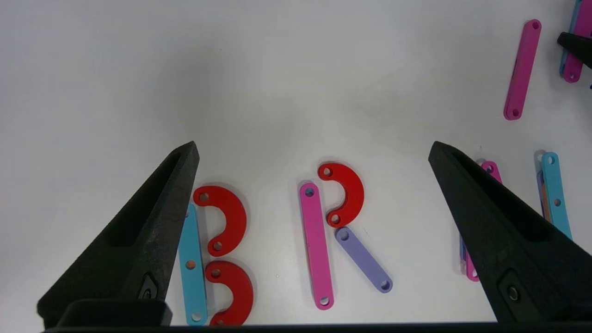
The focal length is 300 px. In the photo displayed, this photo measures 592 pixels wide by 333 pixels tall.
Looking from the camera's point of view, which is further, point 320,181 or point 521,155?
point 521,155

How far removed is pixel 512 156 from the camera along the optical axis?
13.91 inches

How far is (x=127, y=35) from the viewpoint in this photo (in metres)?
0.30

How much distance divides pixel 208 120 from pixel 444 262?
303 millimetres

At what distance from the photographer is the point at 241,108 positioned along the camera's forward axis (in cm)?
31.3

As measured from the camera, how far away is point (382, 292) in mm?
321

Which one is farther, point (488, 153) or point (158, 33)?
point (488, 153)

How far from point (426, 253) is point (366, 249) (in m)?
0.07

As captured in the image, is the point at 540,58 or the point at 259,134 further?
the point at 540,58

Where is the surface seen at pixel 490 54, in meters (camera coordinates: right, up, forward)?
(0.239, 0.132, 0.357)

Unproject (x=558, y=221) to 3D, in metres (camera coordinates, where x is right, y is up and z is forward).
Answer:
(0.312, -0.067, 0.347)

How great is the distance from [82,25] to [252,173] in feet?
0.75

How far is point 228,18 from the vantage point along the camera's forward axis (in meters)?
0.32

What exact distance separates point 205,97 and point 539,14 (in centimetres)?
42.1

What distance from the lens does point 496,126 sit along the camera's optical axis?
352mm

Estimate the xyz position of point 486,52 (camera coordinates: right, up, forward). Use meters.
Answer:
(0.233, 0.135, 0.356)

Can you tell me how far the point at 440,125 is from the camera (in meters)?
0.34

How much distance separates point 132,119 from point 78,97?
5.5cm

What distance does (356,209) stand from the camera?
31.7 cm

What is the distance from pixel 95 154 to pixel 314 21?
267 mm

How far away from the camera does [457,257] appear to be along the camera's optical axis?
33.7cm
